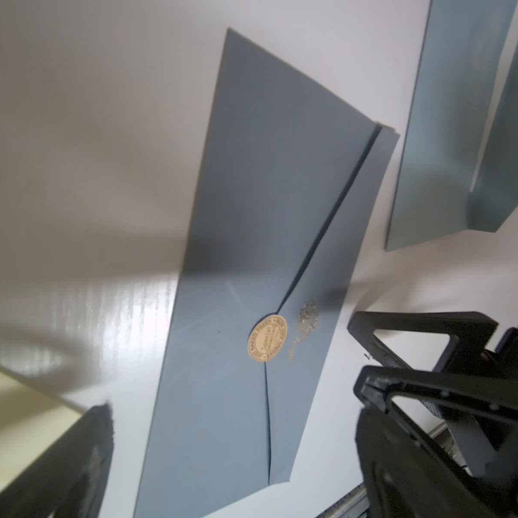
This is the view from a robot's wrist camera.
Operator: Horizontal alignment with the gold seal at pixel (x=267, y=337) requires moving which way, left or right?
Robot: Right.
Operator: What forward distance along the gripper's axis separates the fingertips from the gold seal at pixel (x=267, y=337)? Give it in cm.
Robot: 5.0 cm.
